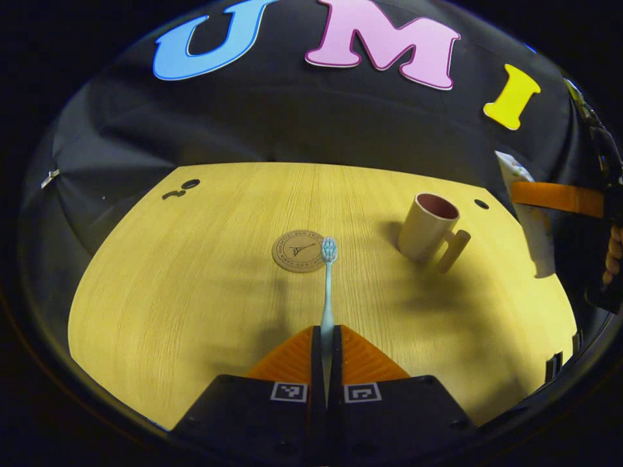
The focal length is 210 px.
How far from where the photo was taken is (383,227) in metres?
0.371

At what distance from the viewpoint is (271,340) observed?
0.700 ft

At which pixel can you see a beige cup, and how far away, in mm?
(427, 227), 260 mm

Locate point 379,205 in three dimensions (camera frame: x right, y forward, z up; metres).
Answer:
(0.146, 0.425, 0.068)

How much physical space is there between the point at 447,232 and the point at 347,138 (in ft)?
1.211

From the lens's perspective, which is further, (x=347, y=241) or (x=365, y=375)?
(x=347, y=241)

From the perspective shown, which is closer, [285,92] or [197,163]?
[285,92]

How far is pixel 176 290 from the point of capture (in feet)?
0.828

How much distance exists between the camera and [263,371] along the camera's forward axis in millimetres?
79

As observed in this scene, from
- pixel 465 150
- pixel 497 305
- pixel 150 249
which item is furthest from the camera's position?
pixel 465 150

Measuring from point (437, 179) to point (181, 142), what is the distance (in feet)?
2.518

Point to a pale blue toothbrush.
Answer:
[328, 285]

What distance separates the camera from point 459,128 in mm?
383

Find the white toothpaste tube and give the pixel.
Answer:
[530,220]

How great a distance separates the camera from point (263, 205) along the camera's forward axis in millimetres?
415

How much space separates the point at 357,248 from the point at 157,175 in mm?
625

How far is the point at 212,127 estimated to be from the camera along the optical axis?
1.380 feet

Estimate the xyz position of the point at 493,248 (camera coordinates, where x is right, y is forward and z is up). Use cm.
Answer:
(42.2, 34.6, -3.5)

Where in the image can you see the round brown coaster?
[298, 250]

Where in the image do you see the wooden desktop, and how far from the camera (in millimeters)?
(187, 285), 262 millimeters

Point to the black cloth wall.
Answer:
(317, 122)

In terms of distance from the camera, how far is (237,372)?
175 mm

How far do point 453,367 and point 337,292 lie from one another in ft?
0.670
